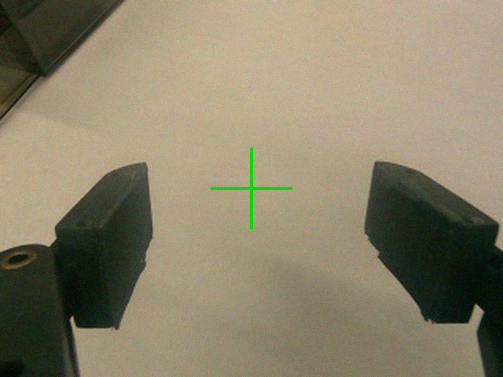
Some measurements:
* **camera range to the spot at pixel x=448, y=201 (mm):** 78
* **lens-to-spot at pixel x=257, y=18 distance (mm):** 233
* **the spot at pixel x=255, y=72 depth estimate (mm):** 203
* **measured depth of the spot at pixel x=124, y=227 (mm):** 78
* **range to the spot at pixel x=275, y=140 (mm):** 176
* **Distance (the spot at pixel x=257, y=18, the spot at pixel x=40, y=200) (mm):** 178
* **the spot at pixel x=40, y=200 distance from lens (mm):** 155
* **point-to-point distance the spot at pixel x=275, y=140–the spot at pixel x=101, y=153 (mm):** 89
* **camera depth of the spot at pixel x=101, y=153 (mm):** 170
